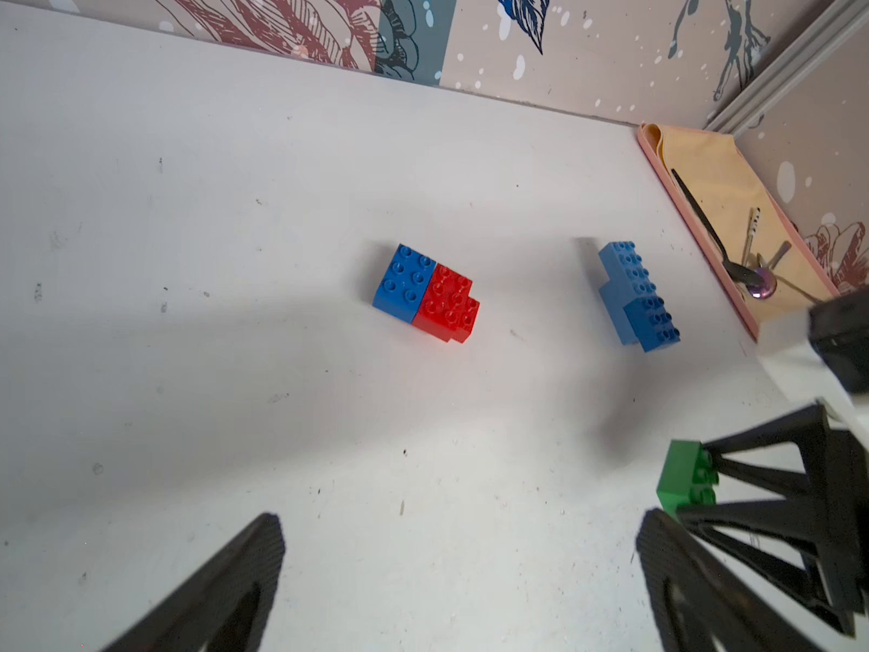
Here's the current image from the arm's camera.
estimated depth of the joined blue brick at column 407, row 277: 29.0 cm
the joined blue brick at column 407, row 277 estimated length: 5.2 cm
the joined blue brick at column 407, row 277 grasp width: 3.4 cm
